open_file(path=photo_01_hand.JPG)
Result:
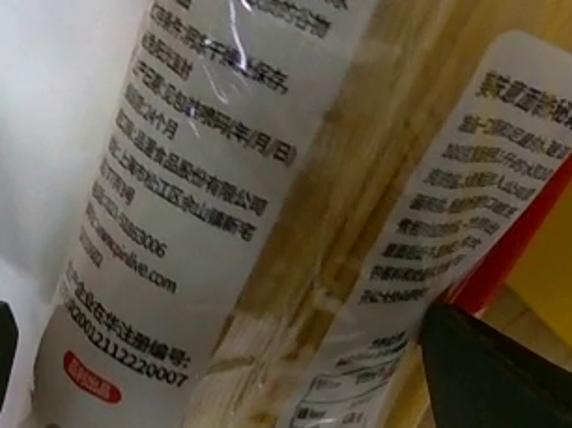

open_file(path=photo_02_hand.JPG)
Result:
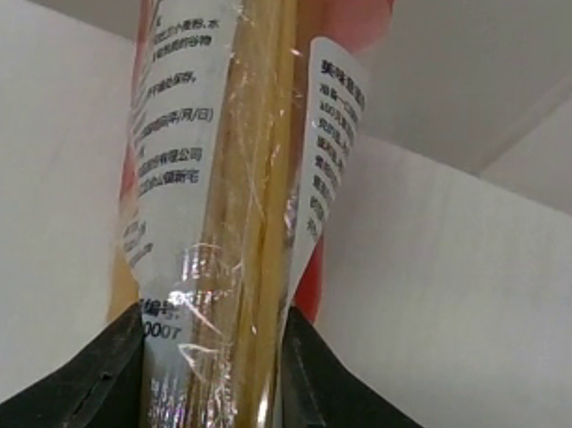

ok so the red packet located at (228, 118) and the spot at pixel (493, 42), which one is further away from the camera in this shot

the spot at pixel (493, 42)

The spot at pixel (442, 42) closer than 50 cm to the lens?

yep

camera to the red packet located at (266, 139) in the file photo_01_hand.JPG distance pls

10.0 cm

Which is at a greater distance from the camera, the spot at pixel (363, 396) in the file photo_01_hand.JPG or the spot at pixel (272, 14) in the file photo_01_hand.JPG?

the spot at pixel (363, 396) in the file photo_01_hand.JPG

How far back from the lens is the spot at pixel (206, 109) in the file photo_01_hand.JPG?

10.0 cm

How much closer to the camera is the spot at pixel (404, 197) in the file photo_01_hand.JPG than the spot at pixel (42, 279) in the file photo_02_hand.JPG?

7.2 cm

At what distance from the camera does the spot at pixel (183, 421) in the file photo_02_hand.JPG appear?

11.3 cm

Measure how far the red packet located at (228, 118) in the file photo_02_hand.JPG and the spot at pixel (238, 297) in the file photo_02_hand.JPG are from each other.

3.5 cm

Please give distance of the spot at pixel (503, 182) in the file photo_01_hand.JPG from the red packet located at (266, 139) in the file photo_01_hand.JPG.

4.0 cm

